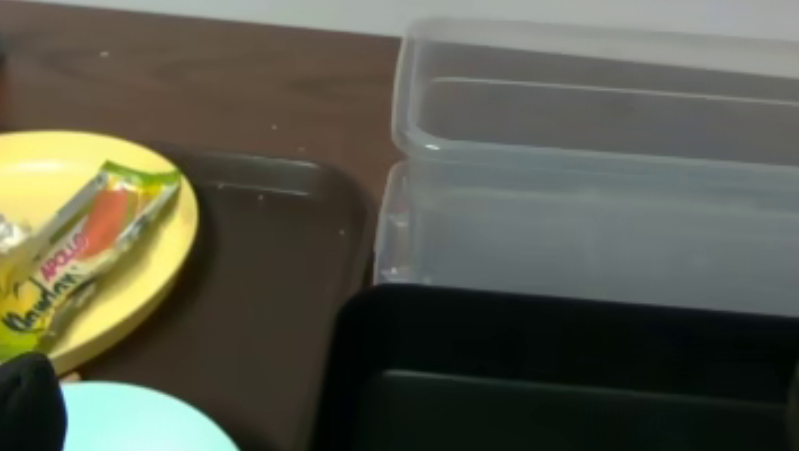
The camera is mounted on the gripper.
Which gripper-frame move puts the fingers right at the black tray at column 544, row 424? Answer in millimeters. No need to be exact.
right by 52 millimeters; down by 149 millimeters; forward by 147 millimeters
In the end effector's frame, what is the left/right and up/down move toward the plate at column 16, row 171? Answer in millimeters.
left by 217 millimeters; down by 107 millimeters
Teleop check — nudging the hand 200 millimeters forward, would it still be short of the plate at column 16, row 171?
yes
